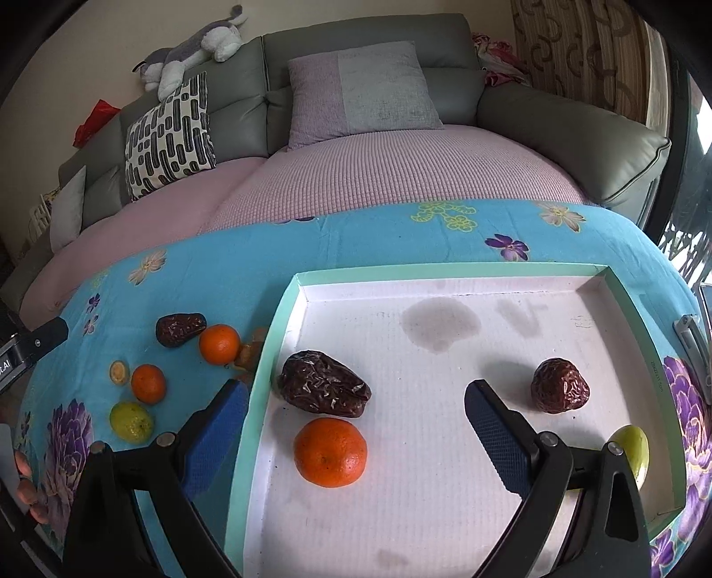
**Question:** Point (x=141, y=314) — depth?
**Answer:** Approx. 267 mm

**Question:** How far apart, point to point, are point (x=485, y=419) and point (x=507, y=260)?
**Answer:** Approx. 198 mm

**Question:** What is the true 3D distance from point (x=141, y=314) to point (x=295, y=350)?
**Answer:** Approx. 235 mm

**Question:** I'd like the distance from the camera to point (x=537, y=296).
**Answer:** Approx. 198 mm

